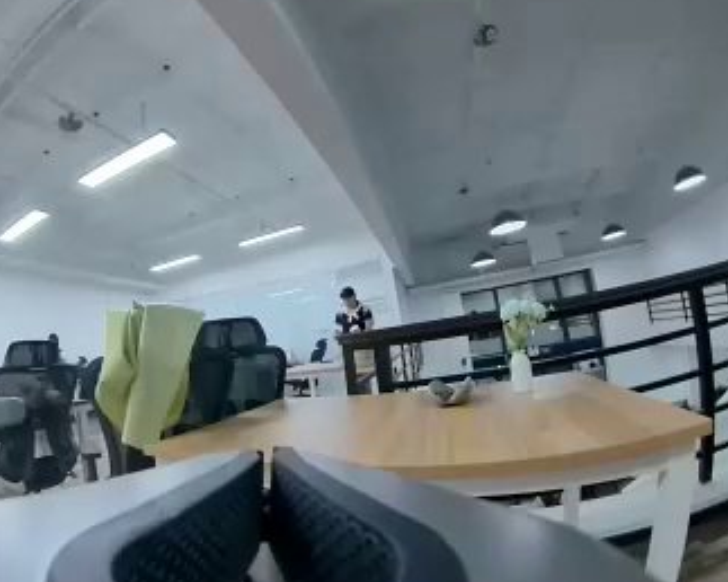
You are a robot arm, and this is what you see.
What depth would a depth sensor at the camera report for the surface at (192, 429)? Round it.
=> 1.1 m
Give a pixel on a vase, and its distance along the optical axis in meters.
=> (517, 359), 1.1 m
